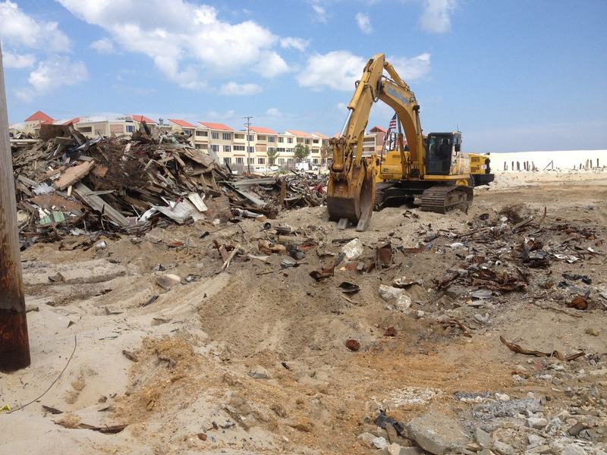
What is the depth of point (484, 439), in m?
3.559
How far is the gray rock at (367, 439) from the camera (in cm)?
383.1
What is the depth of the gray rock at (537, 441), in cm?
343.9
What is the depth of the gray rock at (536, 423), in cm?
368.2
